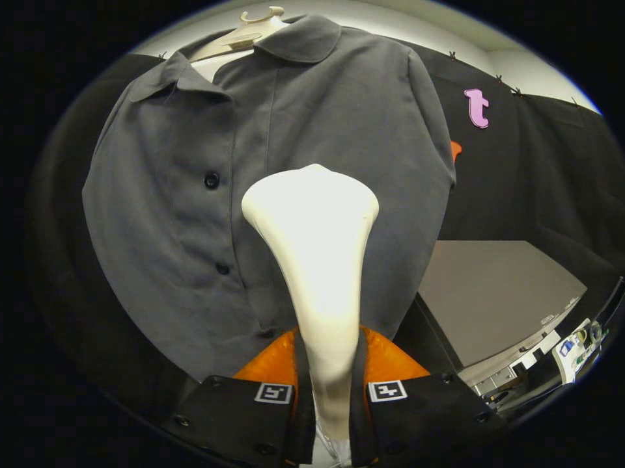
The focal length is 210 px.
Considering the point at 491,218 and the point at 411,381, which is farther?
the point at 491,218

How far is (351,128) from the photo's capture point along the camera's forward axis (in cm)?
17.5

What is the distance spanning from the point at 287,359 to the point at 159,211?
20.9 cm

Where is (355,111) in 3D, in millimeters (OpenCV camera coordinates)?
(39, -140, 170)

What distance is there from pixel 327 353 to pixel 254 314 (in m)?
0.14

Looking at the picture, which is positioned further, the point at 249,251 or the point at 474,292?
the point at 474,292

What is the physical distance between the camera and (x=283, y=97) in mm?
156

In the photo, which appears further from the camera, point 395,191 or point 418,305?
point 418,305

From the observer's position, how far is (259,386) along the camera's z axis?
0.06 metres

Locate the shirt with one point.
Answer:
(202, 214)

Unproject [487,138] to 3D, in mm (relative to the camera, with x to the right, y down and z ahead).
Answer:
(914, -610, 695)

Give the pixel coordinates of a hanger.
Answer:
(248, 29)

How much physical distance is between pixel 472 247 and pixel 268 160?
1.521ft

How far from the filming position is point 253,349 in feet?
0.74

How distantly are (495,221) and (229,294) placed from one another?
56.72 inches

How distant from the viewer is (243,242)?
0.627 ft

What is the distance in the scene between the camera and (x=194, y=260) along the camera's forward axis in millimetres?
199

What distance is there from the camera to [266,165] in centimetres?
17.2

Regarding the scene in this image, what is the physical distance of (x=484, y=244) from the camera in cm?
38.8
